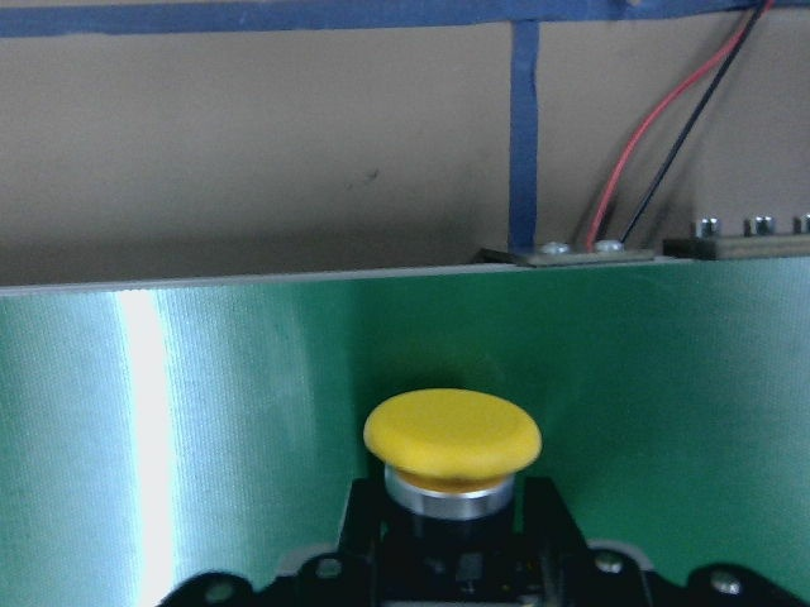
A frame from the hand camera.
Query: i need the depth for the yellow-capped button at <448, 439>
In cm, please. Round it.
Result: 14
